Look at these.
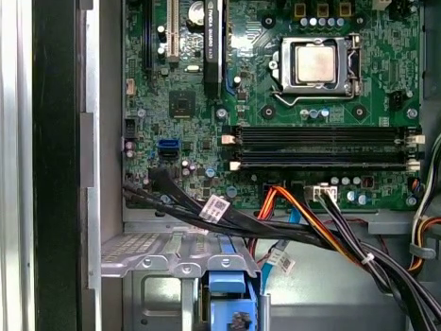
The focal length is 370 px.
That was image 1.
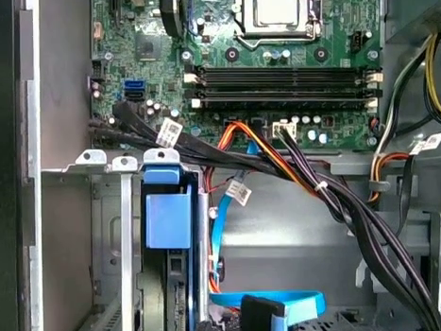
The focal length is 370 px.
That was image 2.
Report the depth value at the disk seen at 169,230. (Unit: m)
0.18 m

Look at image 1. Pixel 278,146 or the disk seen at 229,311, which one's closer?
The disk seen at 229,311

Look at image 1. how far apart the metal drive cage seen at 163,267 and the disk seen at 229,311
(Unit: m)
0.04 m

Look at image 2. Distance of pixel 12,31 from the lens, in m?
0.16 m

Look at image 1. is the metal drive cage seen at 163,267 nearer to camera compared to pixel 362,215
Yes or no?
Yes

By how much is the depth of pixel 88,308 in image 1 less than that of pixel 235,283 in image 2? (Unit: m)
0.18 m

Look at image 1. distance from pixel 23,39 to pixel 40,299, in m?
0.27 m

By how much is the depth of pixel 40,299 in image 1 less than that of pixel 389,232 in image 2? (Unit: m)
0.10 m

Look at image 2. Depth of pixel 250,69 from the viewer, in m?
0.32 m

